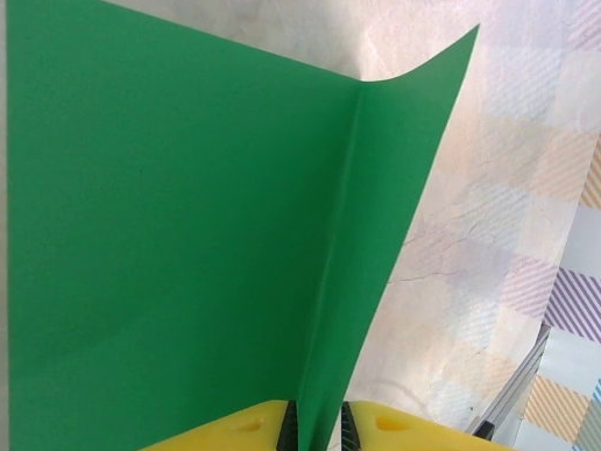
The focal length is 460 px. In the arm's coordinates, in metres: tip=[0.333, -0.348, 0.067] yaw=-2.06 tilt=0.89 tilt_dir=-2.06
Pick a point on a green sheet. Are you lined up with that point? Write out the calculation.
Green sheet: pixel (213, 192)
Where the gripper would land if lowered vertically: (181, 337)
Error right in the image ~ 0.014 m
Error up in the image ~ 0.036 m
Image right, in the arm's axes = (cos(yaw), sin(yaw)) = (cos(-2.06), sin(-2.06)) = (-0.470, -0.883)
Image up, in the arm's axes = (-sin(yaw), cos(yaw)) = (0.883, -0.470)
Move = error right * image right + error up * image up = 0.014 * (-0.470, -0.883) + 0.036 * (0.883, -0.470) = (0.025, -0.029) m
Target = tip + move = (0.333, -0.348) + (0.025, -0.029) = (0.358, -0.377) m
Distance to move = sqrt(0.025**2 + (-0.029)**2) = 0.038 m
Lined up (within 0.02 m)? 0.038 >= 0.02, so no
